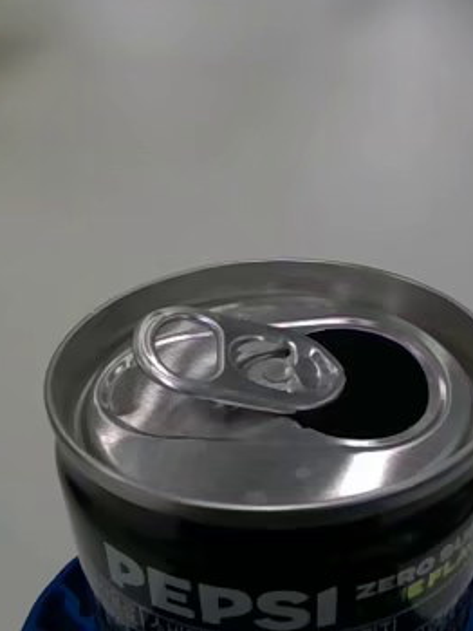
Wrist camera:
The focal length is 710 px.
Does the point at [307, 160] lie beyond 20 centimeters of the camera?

yep

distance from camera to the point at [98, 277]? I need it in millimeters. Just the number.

272

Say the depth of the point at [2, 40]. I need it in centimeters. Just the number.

46.1

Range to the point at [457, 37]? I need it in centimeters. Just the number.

47.3

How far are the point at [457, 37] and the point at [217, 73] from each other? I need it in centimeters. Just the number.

17.6

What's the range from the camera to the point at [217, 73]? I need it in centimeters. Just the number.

42.3

